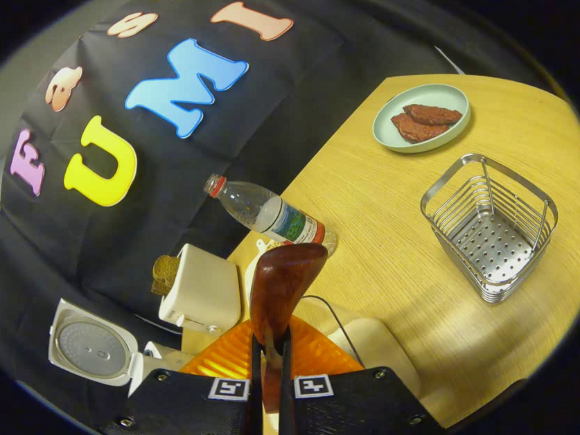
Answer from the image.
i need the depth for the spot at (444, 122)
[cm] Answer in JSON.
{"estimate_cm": 26}
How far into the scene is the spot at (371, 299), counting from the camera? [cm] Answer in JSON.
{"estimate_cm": 26}
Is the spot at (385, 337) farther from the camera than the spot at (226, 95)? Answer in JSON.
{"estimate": false}
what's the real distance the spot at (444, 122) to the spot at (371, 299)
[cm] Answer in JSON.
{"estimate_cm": 32}
